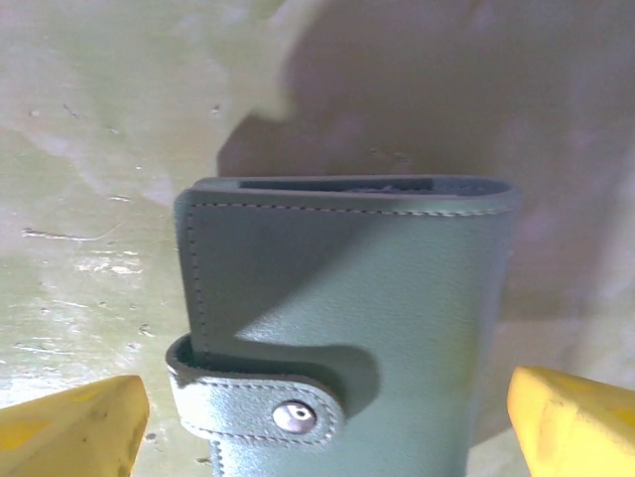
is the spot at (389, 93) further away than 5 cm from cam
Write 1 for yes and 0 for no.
1
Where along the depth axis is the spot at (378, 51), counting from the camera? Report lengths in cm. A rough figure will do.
8 cm.
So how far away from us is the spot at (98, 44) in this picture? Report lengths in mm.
82 mm.
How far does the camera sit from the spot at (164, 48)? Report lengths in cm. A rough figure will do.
8 cm.
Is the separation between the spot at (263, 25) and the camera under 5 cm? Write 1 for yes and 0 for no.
0
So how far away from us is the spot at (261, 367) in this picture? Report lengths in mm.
77 mm.
